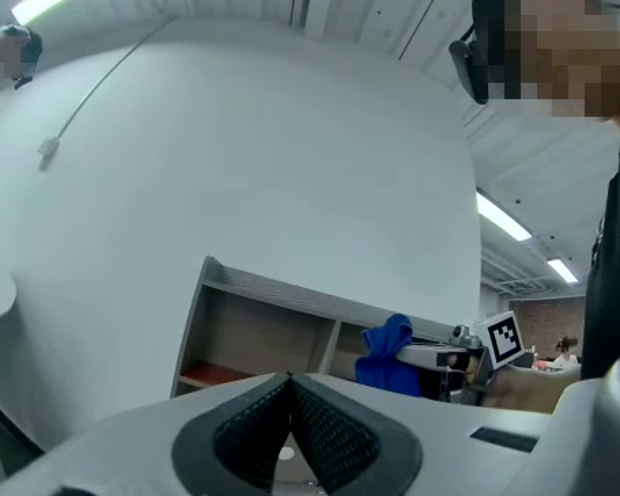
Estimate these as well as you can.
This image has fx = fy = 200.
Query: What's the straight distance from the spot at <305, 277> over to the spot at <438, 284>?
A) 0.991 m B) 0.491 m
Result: B
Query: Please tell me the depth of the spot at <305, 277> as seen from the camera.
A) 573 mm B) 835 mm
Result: A
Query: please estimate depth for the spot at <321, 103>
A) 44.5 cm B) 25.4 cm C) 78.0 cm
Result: C
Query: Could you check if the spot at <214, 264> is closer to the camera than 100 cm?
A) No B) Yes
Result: B
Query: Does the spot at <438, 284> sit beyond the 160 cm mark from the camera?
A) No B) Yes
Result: A
